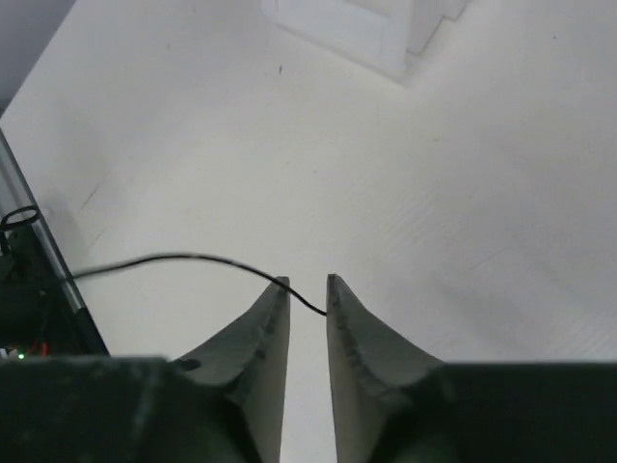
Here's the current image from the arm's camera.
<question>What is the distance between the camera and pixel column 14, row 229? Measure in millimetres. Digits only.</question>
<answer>433</answer>
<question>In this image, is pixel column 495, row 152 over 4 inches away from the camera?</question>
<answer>Yes.</answer>
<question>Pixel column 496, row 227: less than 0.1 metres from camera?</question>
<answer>No.</answer>
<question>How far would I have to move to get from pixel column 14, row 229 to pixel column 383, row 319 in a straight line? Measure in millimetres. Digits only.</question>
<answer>398</answer>
